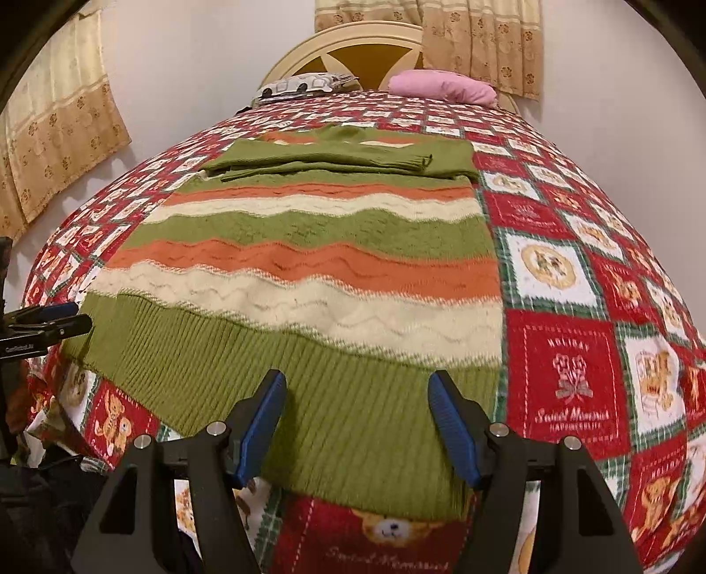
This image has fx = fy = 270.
| distance from camera to pixel [199, 120] | 1.65 meters. |
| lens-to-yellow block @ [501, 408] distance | No yellow block visible. |
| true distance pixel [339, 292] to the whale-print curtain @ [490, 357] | Not visible. |
| depth of the pink pillow | 0.92 meters. |
| spatial distance pixel [510, 353] to the ribbed green hem @ [353, 397] | 0.09 meters. |
